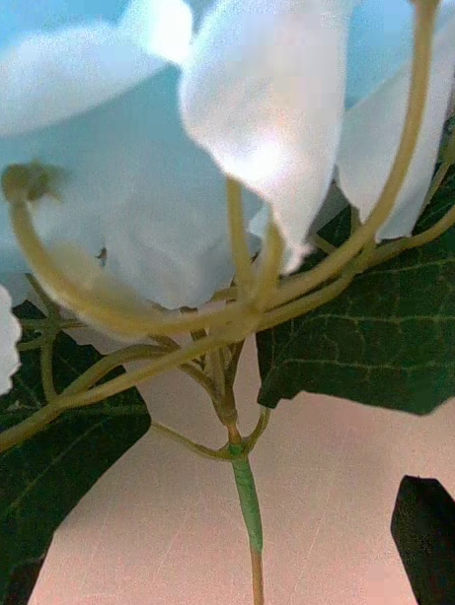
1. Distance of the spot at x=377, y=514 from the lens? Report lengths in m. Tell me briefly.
0.123 metres, roughly.
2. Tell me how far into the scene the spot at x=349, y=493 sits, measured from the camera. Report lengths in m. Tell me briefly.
Depth: 0.119 metres.
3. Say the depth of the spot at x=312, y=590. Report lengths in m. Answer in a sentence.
The camera is 0.126 metres from the spot at x=312, y=590.
